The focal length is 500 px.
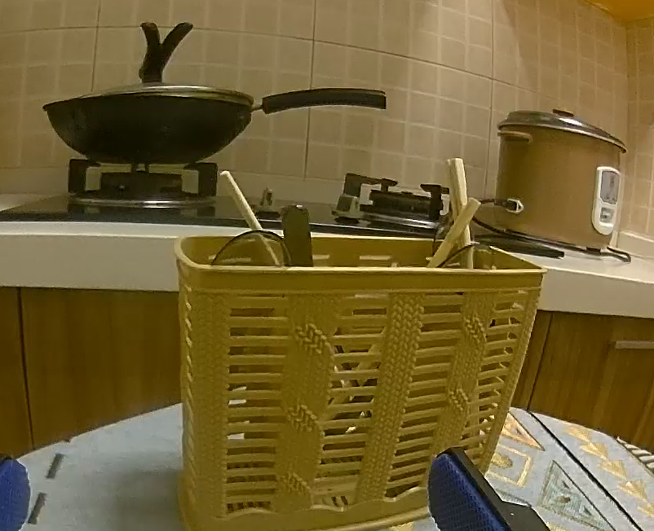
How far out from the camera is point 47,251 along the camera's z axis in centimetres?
39.1

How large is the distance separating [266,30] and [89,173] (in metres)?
0.501

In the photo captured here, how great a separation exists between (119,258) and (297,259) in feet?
0.820

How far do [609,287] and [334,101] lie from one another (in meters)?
0.439

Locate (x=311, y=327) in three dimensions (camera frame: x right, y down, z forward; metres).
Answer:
(-0.006, 0.025, 0.204)

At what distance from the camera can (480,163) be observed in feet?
3.779

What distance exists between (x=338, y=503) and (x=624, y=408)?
649mm

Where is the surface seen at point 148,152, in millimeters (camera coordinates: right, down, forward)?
(-236, -158, 641)

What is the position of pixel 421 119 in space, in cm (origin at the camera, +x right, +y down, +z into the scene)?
(22.0, -33.0, 109.3)

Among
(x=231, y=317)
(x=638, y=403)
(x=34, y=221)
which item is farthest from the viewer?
(x=638, y=403)

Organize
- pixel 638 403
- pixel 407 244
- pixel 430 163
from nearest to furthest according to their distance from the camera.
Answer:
pixel 407 244 → pixel 638 403 → pixel 430 163

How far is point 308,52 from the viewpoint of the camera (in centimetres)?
99.5

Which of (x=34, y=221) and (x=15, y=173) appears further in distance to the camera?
(x=15, y=173)

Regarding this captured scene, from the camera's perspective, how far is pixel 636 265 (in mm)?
788

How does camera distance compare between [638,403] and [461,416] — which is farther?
[638,403]

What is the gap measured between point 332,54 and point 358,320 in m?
0.930

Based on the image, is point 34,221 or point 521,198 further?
point 521,198

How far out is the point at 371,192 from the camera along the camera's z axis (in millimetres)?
806

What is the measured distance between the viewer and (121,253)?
0.411m

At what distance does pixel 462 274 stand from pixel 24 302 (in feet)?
1.260

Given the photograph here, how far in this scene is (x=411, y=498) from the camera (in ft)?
0.828

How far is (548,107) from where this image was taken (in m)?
1.179

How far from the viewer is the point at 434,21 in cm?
105.6
